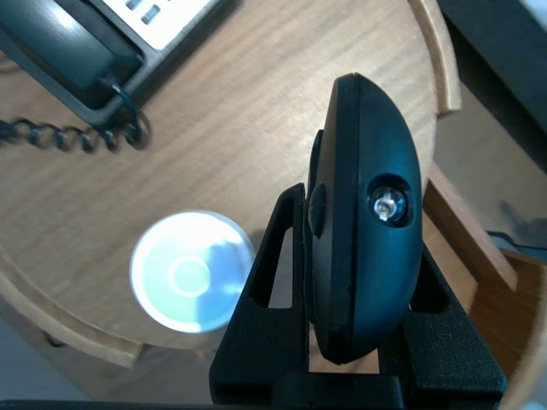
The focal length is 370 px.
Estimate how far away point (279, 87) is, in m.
0.303
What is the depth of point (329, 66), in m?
0.305
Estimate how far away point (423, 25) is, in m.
0.308
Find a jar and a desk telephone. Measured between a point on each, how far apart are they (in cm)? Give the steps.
Jar: at (190, 270), depth ≈ 24.5 cm
Desk telephone: at (74, 63), depth ≈ 23.0 cm
Difference across the image ≈ 14.8 cm
Depth difference = 24.5 - 23.0 = 1.5 cm
Distance = √(difference across the image² + depth difference²) = √(14.8² + 1.5²) = 14.9 cm
